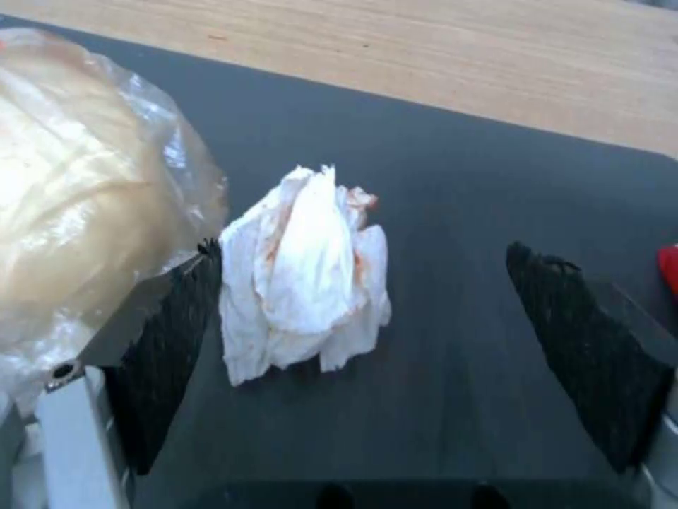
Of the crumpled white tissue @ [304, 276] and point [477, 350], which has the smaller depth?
The crumpled white tissue @ [304, 276] is closest.
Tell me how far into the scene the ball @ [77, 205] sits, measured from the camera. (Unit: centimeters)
Its depth is about 8.7 cm.
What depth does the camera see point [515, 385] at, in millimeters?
Roughly 134 mm from the viewpoint.
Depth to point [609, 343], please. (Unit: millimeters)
That's 81 mm.
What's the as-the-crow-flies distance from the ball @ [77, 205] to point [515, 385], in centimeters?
My estimate is 15.1 cm.
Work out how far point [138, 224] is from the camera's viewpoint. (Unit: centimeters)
Roughly 9.7 cm.
